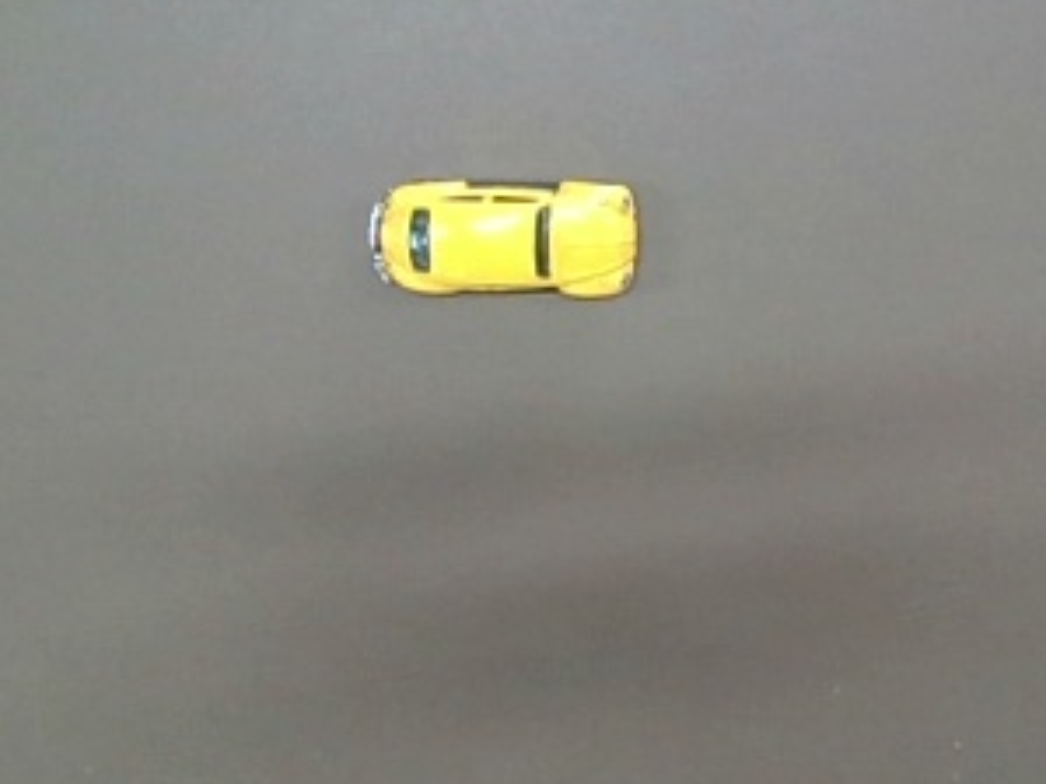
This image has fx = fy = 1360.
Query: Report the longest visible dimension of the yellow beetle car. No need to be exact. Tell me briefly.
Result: The true length of the yellow beetle car, not its pixel size, is 4 inches.
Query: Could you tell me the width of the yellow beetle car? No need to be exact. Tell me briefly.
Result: Edge to edge, the yellow beetle car spans 2 inches.
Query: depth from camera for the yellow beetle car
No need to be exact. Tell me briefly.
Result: Seen from the camera, the yellow beetle car lies at a depth of 22 inches.
